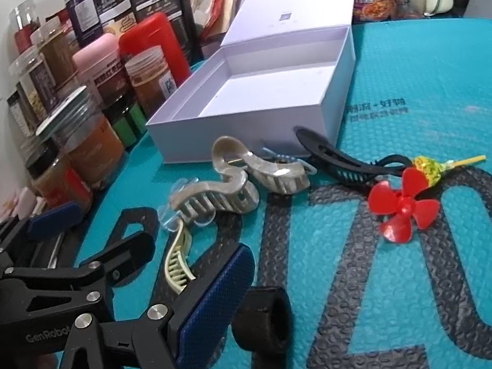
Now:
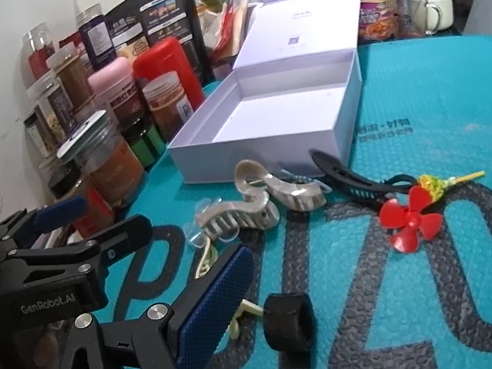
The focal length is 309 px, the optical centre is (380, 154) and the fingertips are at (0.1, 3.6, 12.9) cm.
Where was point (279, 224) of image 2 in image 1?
[258, 207]
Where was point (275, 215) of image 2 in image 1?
[254, 197]
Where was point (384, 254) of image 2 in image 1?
[372, 244]
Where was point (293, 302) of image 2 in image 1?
[264, 299]
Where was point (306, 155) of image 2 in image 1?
[290, 133]
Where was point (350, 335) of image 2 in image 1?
[331, 336]
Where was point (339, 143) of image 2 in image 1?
[327, 121]
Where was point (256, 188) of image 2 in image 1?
[235, 167]
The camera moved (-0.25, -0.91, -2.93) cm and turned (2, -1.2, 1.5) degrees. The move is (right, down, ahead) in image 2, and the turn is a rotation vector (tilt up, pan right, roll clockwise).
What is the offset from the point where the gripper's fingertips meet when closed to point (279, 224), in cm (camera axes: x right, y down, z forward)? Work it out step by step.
Match in image 1: (258, 207)
Lens distortion: too large to triangulate
Depth ≈ 28.3 cm
Right of the camera ≈ -9.8 cm
Down from the camera ≈ 6.8 cm
From the fingertips = (right, down, depth) − fingertips = (-9.8, 6.8, 28.3) − (0.1, 3.6, 12.9) = (-9.9, 3.2, 15.4) cm
Between the fingers? no
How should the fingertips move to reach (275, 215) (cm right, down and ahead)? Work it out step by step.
Match in image 1: (254, 197)
Lens distortion: too large to triangulate
Depth ≈ 27.8 cm
Right of the camera ≈ -10.0 cm
Down from the camera ≈ 5.8 cm
From the fingertips = (right, down, depth) − fingertips = (-10.0, 5.8, 27.8) − (0.1, 3.6, 12.9) = (-10.1, 2.2, 14.9) cm
Between the fingers? no
